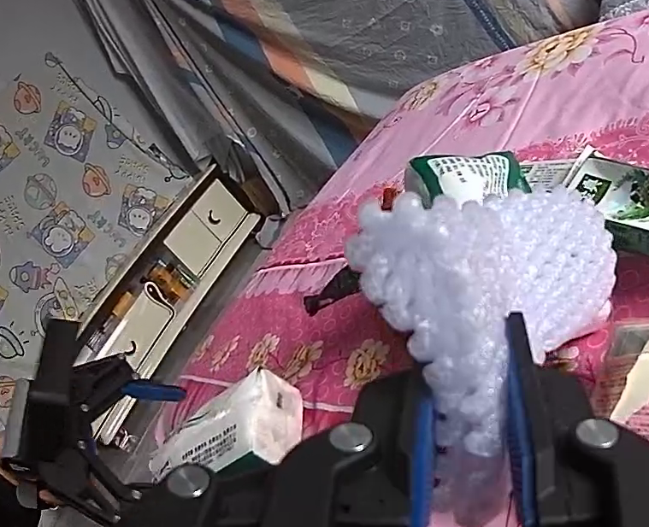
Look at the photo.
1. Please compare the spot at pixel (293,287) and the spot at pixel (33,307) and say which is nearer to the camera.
spot at pixel (293,287)
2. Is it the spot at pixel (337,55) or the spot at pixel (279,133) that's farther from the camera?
spot at pixel (279,133)
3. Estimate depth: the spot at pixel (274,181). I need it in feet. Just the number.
8.6
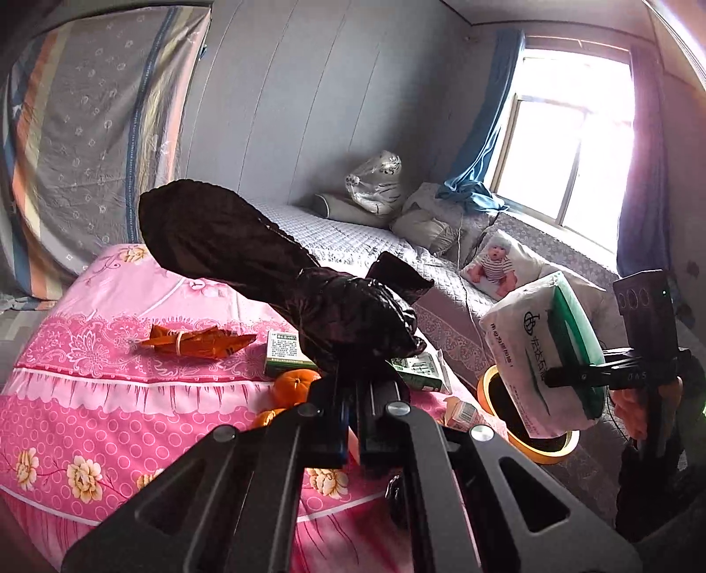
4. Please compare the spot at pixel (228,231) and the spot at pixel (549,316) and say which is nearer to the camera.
spot at pixel (228,231)
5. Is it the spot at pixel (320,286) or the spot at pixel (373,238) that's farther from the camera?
spot at pixel (373,238)
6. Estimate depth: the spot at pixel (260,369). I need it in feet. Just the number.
1.1
